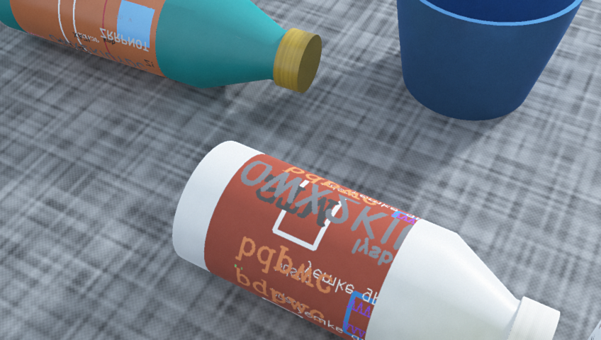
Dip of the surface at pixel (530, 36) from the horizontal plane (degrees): 83°
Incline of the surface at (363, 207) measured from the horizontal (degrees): 20°
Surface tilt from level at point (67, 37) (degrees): 80°
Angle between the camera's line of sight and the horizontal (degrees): 49°
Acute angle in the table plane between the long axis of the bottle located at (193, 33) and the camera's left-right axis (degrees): 25°
